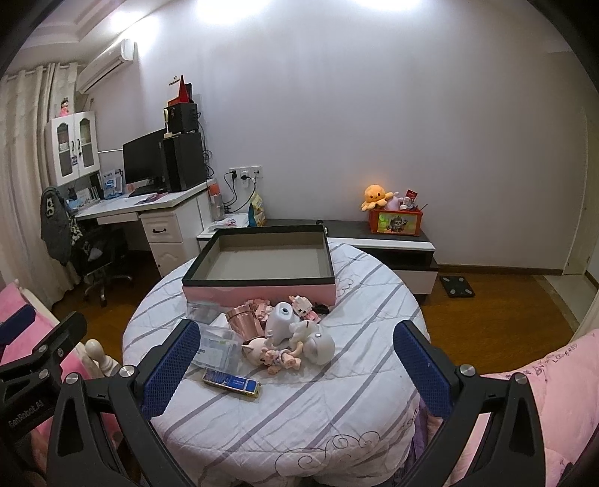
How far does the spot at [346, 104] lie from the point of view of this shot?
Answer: 119cm
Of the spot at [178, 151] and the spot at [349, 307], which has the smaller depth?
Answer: the spot at [349, 307]
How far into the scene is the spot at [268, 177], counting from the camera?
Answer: 151cm
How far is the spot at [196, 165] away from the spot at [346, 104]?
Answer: 105cm
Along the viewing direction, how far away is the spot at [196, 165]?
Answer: 136cm
